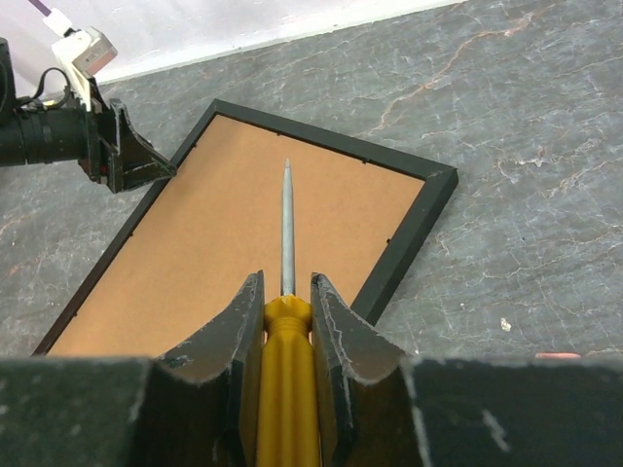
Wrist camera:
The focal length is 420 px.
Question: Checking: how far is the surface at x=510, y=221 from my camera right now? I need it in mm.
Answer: 363 mm

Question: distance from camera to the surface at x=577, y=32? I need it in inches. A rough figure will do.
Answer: 16 in

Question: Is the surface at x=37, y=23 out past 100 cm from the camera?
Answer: no

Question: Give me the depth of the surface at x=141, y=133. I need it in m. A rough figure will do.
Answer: 0.64 m

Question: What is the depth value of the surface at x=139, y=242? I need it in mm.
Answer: 510 mm

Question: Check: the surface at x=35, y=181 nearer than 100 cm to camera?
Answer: yes

